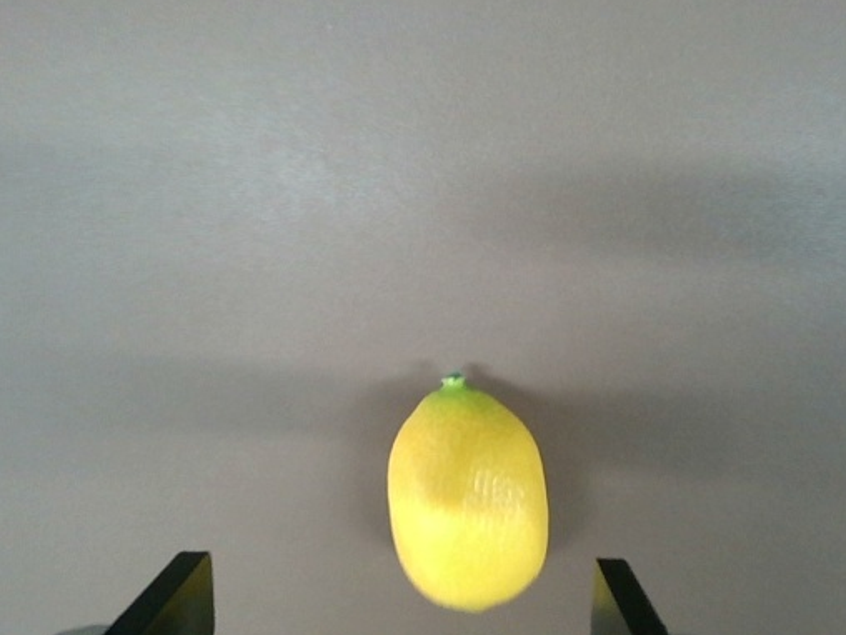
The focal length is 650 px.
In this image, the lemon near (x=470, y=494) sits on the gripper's right.
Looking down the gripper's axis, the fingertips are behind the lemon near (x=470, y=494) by 6.6 centimeters.
